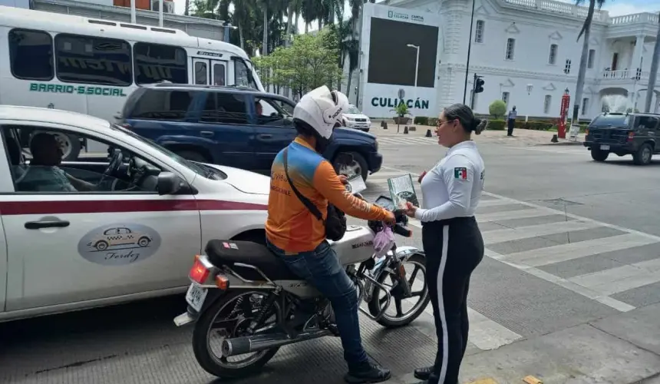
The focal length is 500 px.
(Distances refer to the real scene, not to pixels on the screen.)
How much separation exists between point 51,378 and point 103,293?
62 cm

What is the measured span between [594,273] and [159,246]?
5.05 metres

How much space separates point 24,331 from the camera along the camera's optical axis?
3869 mm

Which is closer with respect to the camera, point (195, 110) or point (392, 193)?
point (392, 193)

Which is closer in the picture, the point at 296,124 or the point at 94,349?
the point at 296,124

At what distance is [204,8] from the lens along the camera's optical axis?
6053 cm

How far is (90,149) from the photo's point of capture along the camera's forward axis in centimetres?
479

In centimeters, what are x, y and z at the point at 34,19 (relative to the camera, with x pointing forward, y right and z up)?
(1164, -682, 397)

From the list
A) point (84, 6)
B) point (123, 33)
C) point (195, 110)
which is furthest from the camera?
point (84, 6)

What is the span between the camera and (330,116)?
116 inches

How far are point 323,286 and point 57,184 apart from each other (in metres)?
2.13

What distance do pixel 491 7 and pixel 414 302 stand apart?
48.9 meters

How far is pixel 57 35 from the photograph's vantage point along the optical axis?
11844 millimetres

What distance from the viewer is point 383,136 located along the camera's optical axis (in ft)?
93.6

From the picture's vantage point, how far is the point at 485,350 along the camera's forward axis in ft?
13.1

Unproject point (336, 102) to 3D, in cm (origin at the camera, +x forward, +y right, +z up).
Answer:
(296, 4, 52)

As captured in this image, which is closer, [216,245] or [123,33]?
[216,245]

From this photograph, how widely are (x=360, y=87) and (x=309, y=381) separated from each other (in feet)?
139

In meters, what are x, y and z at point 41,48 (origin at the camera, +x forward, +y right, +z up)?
(11.73, -6.72, 3.34)

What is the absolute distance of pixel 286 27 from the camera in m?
56.8

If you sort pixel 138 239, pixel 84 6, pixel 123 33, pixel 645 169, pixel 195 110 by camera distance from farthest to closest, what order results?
pixel 84 6
pixel 645 169
pixel 123 33
pixel 195 110
pixel 138 239

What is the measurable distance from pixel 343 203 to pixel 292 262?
532mm

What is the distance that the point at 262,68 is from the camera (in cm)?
4297
